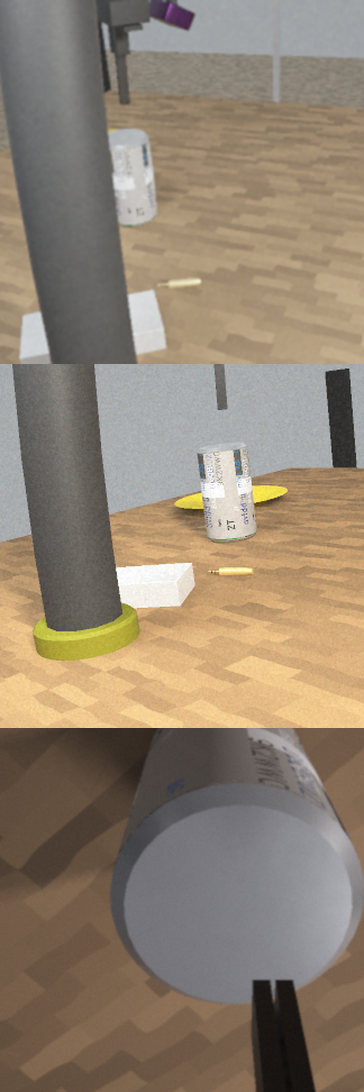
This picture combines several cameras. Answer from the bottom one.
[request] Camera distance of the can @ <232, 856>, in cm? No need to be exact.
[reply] 14 cm
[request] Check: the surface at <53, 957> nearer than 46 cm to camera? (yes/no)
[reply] yes
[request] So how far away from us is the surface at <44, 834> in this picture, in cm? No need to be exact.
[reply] 28 cm
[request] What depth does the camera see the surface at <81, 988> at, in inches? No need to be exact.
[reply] 13 in
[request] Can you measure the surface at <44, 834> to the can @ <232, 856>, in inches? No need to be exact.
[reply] 6 in
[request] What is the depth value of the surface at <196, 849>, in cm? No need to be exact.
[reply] 14 cm
